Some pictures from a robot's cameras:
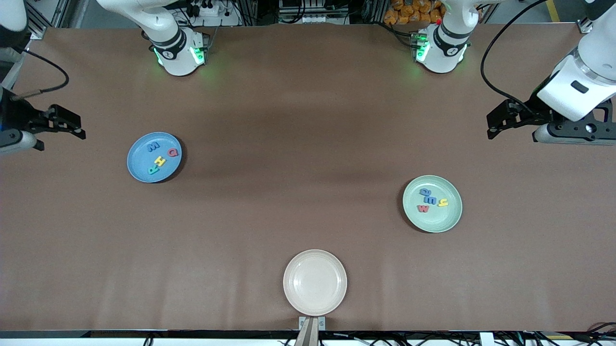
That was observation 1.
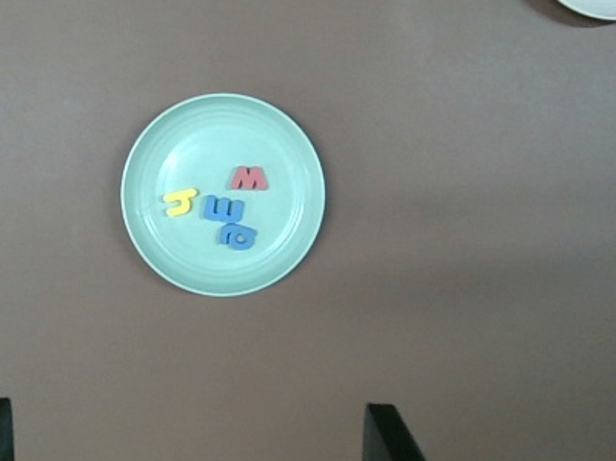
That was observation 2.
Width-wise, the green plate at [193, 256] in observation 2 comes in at 20 cm.
